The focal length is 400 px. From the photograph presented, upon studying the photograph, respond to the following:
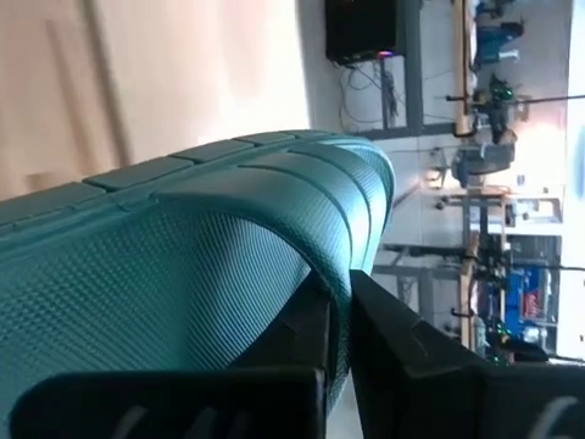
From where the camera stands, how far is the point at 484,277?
11.614 ft

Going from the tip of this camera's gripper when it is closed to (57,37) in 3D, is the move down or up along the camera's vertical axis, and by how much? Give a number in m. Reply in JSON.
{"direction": "up", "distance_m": 0.160}

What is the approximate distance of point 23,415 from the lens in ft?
0.119

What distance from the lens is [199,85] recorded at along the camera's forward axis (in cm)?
44.5

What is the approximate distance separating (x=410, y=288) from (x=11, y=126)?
368.1cm

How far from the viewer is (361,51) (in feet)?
8.945

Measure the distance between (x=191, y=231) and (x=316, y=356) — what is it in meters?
0.063

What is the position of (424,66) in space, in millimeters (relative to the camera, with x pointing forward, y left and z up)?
(3221, -1095, 1265)

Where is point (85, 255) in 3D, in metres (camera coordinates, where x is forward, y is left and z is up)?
(0.092, 0.048, -0.008)

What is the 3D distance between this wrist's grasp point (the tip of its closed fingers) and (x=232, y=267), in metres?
0.039

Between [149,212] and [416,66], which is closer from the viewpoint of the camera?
[149,212]

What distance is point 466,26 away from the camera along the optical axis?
276.9 cm

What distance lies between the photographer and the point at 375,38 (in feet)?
8.734

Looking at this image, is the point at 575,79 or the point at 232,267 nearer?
the point at 232,267

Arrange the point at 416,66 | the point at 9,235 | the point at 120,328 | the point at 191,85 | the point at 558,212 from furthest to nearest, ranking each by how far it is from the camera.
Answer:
1. the point at 558,212
2. the point at 416,66
3. the point at 191,85
4. the point at 120,328
5. the point at 9,235

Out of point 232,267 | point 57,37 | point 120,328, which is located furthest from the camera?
point 57,37

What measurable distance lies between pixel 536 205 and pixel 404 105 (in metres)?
1.858

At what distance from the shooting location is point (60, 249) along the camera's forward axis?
0.087 meters

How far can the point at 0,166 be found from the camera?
276mm

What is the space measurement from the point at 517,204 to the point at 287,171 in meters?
4.476

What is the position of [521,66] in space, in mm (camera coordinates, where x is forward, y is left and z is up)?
(3684, -2187, 1464)

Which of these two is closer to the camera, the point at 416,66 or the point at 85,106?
the point at 85,106

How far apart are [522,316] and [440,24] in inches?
112.27

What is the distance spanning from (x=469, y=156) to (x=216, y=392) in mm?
4516

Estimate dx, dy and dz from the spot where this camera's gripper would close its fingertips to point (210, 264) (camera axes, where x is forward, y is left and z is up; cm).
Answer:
(1.4, 3.9, 0.5)

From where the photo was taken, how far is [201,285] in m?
0.123

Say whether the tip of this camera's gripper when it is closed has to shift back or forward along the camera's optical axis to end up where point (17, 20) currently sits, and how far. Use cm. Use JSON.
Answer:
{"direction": "forward", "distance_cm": 17.5}
